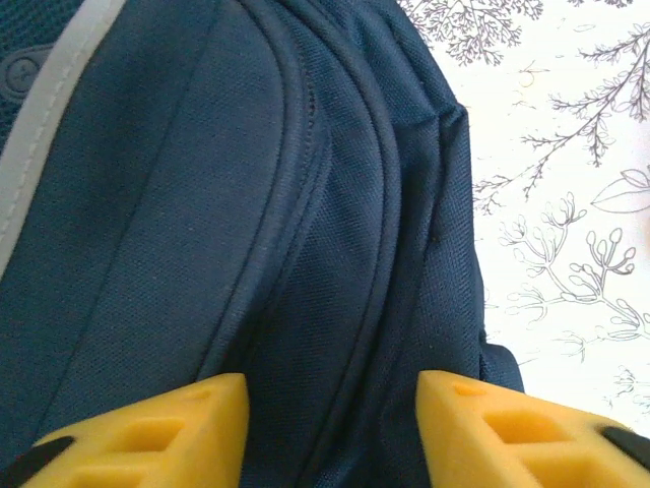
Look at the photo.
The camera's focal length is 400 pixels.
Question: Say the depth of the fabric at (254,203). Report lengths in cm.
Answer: 9.3 centimeters

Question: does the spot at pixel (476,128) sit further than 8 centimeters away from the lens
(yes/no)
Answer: Yes

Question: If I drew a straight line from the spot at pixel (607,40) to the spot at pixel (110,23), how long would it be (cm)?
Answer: 18.3 centimeters

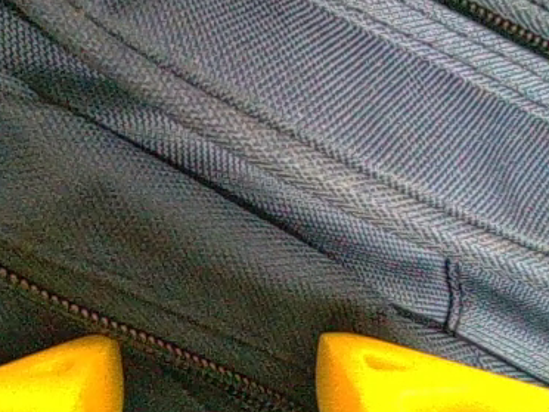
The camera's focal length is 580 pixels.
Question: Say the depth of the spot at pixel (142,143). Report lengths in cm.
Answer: 9.3 centimeters

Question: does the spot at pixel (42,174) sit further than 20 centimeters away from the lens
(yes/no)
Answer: No

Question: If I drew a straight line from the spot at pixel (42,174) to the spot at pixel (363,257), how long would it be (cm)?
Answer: 5.5 centimeters

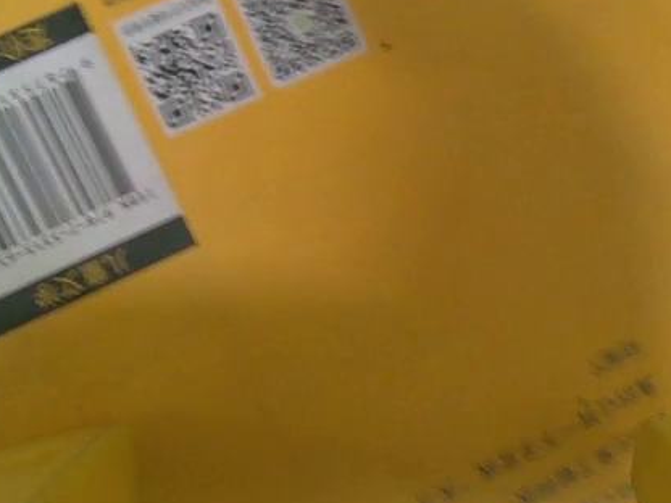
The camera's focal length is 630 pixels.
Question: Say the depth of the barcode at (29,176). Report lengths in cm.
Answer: 9.2 centimeters

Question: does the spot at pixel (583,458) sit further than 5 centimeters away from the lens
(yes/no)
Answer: Yes

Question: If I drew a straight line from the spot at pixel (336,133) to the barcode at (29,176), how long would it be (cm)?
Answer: 4.4 centimeters

